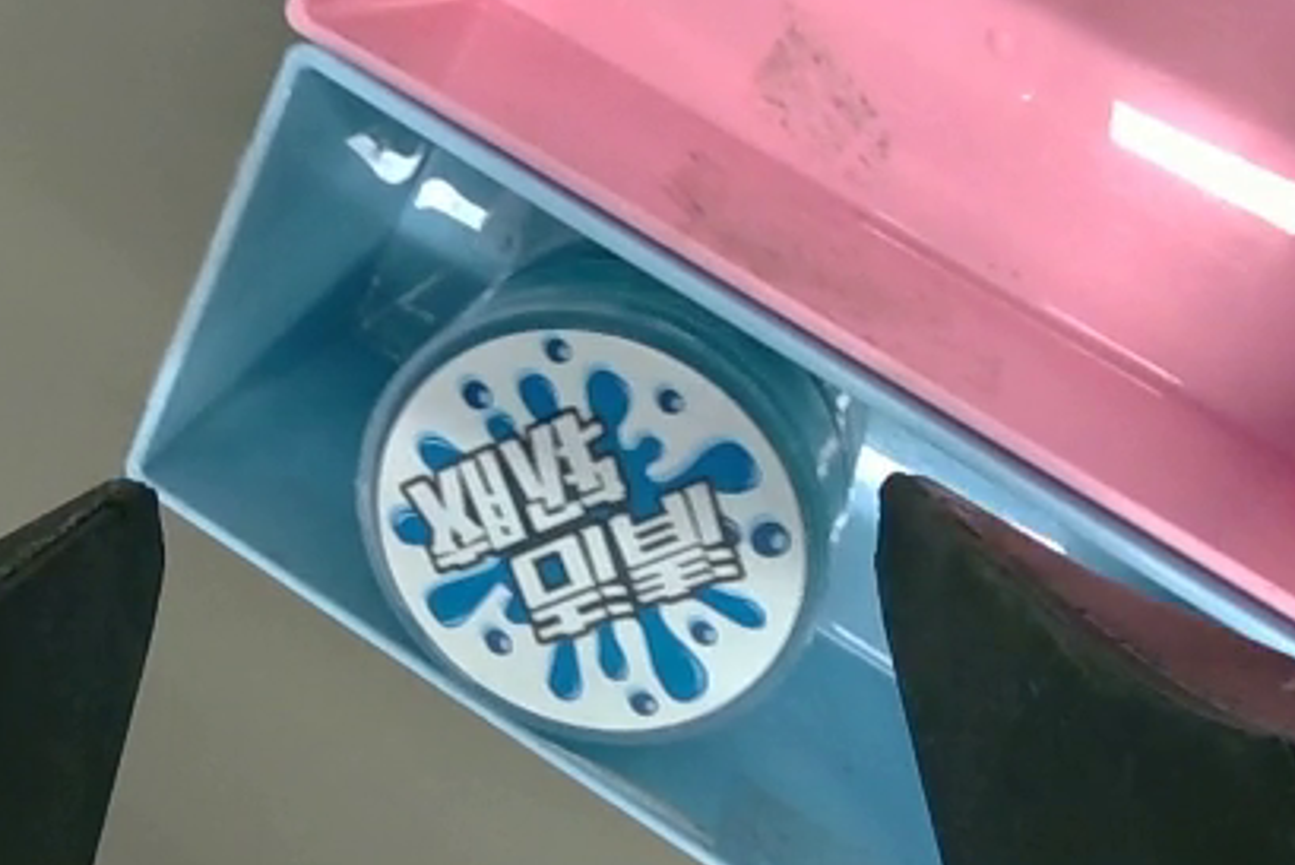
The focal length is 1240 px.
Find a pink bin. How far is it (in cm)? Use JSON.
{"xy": [1011, 23], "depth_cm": 19.3}
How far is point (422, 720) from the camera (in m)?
0.268
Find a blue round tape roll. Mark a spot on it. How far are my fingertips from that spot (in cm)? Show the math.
Where the fingertips would meet: at (511, 510), depth ≈ 14.9 cm
Blue round tape roll: at (603, 483), depth ≈ 15.8 cm
Ahead = object depth − fingertip depth = 15.8 − 14.9 = 0.9 cm
Right of the fingertips ≈ 1.2 cm
Down from the fingertips ≈ -0.2 cm
Straight-line distance = √(ahead² + right² + down²) = √(0.9² + 1.2² + (-0.2)²) = 1.5 cm
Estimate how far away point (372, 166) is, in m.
0.199
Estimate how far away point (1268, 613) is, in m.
0.142
